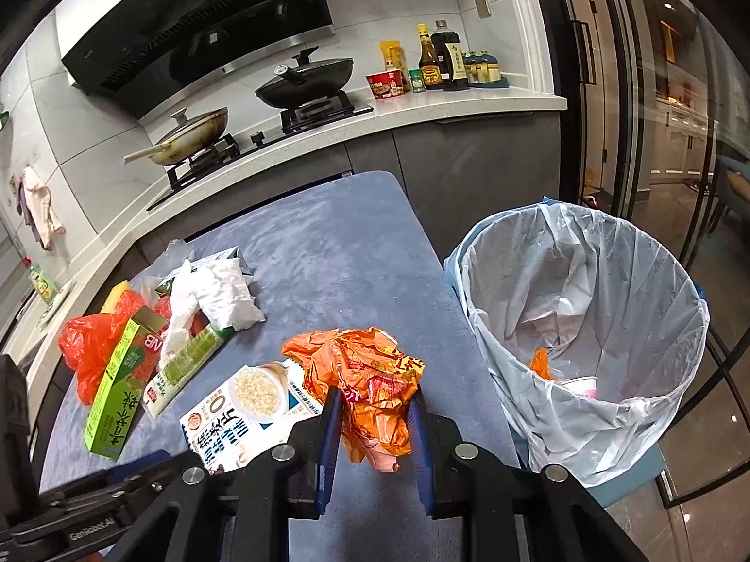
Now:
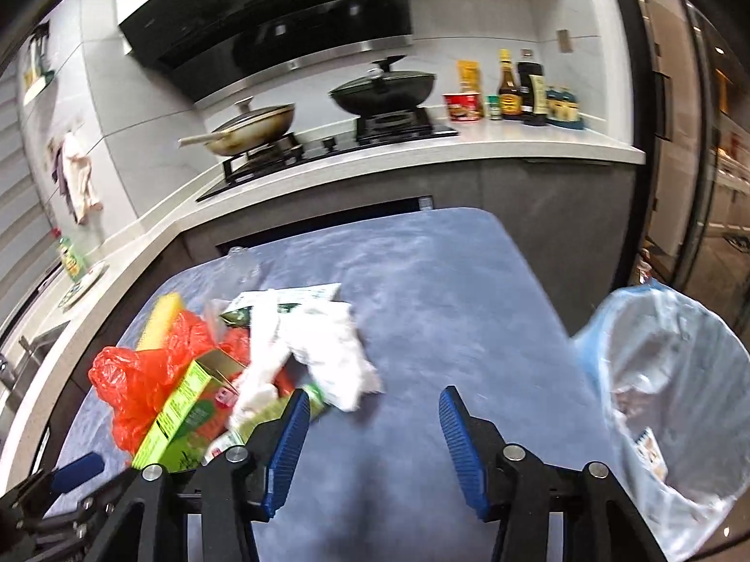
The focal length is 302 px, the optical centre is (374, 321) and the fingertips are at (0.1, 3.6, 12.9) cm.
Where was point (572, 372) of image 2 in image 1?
[436, 282]
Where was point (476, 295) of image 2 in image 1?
[355, 237]
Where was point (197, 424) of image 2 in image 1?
[133, 366]
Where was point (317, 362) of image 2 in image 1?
[210, 303]
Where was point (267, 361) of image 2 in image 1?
[182, 312]
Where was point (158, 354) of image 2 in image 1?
[105, 316]
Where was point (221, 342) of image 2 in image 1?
[153, 307]
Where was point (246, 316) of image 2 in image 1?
[171, 285]
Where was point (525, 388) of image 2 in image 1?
[383, 300]
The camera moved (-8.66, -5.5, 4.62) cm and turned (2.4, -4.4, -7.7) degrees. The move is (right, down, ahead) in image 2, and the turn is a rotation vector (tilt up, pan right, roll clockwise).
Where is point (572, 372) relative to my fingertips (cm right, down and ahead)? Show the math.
Same point in image 1: (436, 282)
Lens distortion: too large to triangulate
Depth by eye ≈ 20.0 cm
Right of the camera ≈ 15.7 cm
Down from the camera ≈ 4.0 cm
From the fingertips = (right, down, depth) - fingertips = (15.7, 4.0, 20.0) - (0.1, 3.6, 12.9) = (15.6, 0.4, 7.1) cm
Between the fingers? no
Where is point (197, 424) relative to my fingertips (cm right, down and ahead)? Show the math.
Same point in image 1: (133, 366)
Lens distortion: too large to triangulate
Depth by eye ≈ 19.1 cm
Right of the camera ≈ -13.5 cm
Down from the camera ≈ 7.8 cm
From the fingertips = (right, down, depth) - fingertips = (-13.5, 7.8, 19.1) - (0.1, 3.6, 12.9) = (-13.6, 4.2, 6.2) cm
Between the fingers? no
